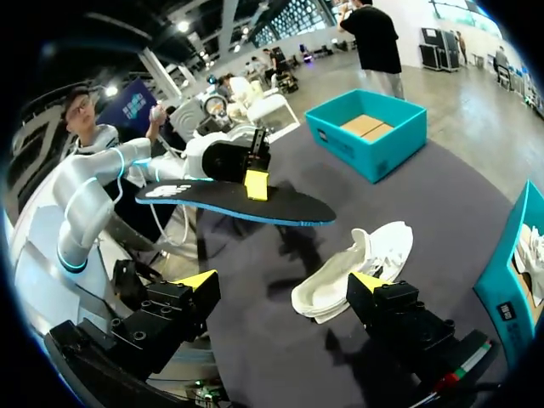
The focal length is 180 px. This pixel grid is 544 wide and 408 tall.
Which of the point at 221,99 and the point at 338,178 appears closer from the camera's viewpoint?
the point at 338,178

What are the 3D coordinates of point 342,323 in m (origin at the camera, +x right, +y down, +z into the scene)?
(0.122, 0.240, 0.305)

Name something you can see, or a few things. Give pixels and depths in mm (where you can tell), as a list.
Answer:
- teal shoebox (365, 135): 611 mm
- shoe (357, 269)
- insole (246, 204): 182 mm

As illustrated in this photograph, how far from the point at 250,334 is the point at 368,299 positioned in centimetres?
41.5

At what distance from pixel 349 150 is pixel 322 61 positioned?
699.6 cm

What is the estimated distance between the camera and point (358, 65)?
3646mm

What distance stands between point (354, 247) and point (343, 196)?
0.234 meters

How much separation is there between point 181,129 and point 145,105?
1521mm

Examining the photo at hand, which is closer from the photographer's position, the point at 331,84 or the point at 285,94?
the point at 331,84

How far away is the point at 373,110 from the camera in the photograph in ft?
2.041

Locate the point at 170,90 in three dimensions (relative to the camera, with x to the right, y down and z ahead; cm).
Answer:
(-390.9, -408.6, 423.2)

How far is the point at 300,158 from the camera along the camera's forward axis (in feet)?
2.304

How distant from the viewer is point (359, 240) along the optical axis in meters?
0.276

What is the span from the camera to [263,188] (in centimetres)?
20.7

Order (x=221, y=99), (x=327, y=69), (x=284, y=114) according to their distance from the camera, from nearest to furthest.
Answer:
(x=221, y=99) → (x=284, y=114) → (x=327, y=69)

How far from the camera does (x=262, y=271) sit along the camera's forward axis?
0.467 meters

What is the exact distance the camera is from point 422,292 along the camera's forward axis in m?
0.259

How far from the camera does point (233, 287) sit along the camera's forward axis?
47.2 centimetres
